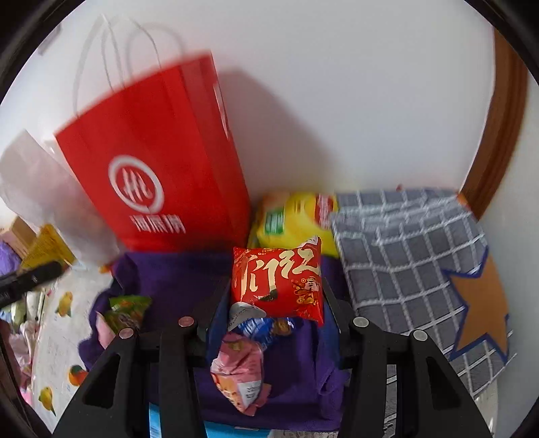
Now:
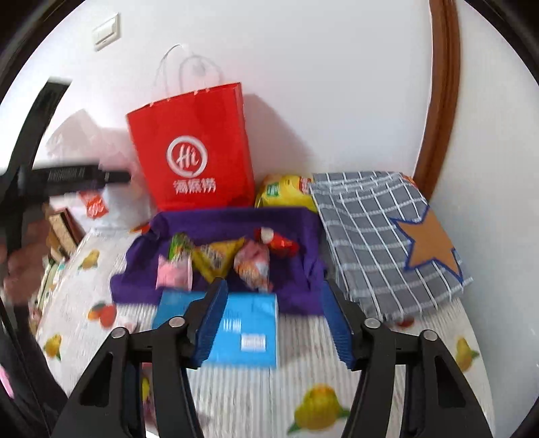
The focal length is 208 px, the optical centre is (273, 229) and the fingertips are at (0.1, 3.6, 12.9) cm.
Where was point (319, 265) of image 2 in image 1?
[338, 377]
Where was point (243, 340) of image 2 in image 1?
out of view
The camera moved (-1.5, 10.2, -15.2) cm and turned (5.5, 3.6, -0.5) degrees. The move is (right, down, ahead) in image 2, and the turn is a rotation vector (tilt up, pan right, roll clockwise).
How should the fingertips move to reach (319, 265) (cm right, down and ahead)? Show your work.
Match in image 1: (338, 377)
Lens distortion: too large to triangulate
Depth by eye ≈ 29.5 cm
Right of the camera = (x - centre x) * depth / focal length = (319 - 273) * 29.5 / 208 = 6.5 cm
Down from the camera = (y - centre y) * depth / focal length = (265 - 229) * 29.5 / 208 = 5.1 cm
From the fingertips = (right, down, depth) - fingertips = (6.5, 5.1, 29.5) - (0.1, 3.6, 12.9) = (6.4, 1.5, 16.6) cm
Between the fingers? no
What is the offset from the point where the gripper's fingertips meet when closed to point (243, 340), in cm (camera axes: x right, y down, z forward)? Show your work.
Match in image 1: out of view, so can't triangulate
Depth by eye ≈ 19.5 cm
Right of the camera ≈ -3.2 cm
Down from the camera ≈ 11.7 cm
From the fingertips = (right, down, depth) - fingertips = (-3.2, 11.7, 19.5) - (0.1, 3.6, 12.9) = (-3.3, 8.1, 6.6) cm
Between the fingers? no
